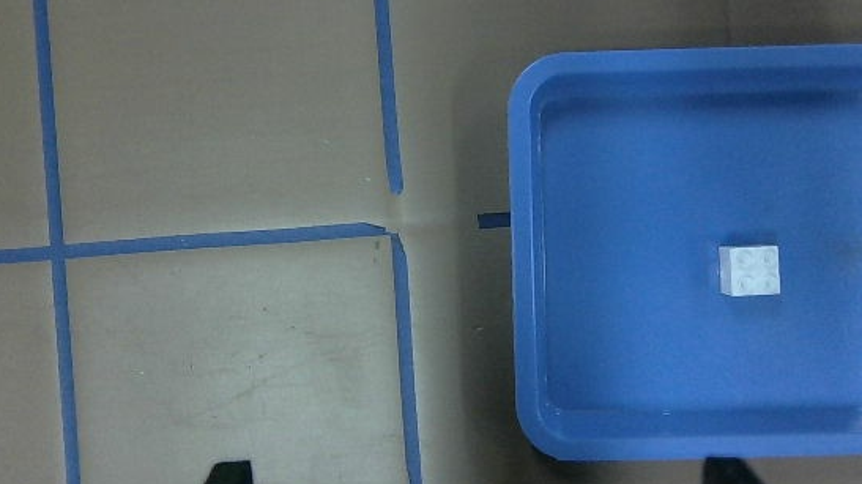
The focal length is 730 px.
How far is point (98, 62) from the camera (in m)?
0.514
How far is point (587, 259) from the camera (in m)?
0.505
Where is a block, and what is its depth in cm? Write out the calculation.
Location: (747, 268)
Endpoints: (720, 271), (779, 271)
Size in the image = 779 - 720 = 59 px
Physical size ≈ 3.7 cm
Depth = focal length × physical size / size in the image = 730 × 3.7 / 59 = 45.8 cm
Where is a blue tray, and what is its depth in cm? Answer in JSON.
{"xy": [657, 158], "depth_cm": 50.3}
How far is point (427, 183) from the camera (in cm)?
50.9
